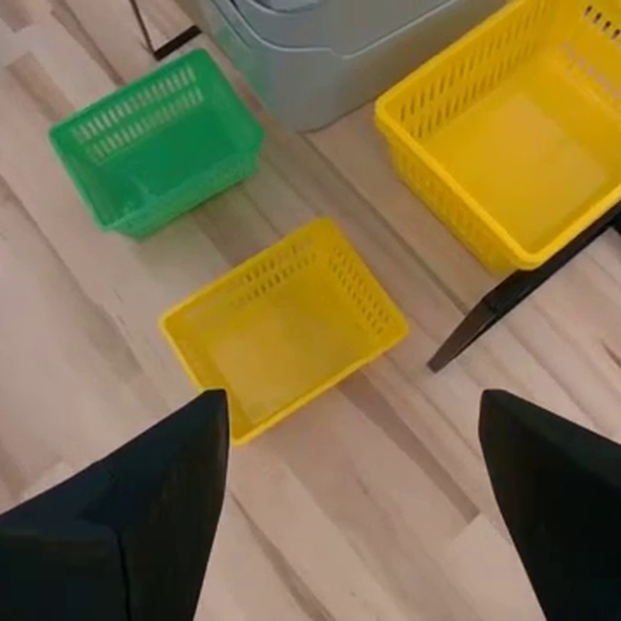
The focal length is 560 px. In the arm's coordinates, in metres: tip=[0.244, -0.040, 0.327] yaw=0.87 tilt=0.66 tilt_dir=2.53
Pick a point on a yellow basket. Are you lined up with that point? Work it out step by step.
Yellow basket: pixel (545, 112)
Spot straight below the gripper: (355, 469)
Gap right in the image ~ 0.123 m
Gap up in the image ~ 0.207 m
Image right, in the arm's axes = (cos(yaw), sin(yaw)) = (cos(0.87), sin(0.87)) = (0.645, 0.764)
Image up, in the arm's axes = (-sin(yaw), cos(yaw)) = (-0.764, 0.645)
Move = gap right * image right + gap up * image up = 0.123 * (0.645, 0.764) + 0.207 * (-0.764, 0.645) = (-0.079, 0.227) m
Goal = tip + move = (0.244, -0.040) + (-0.079, 0.227) = (0.165, 0.187) m
Distance to move = sqrt((-0.079)**2 + 0.227**2) = 0.240 m
Lined up (within 0.02 m)? 0.240 >= 0.02, so no
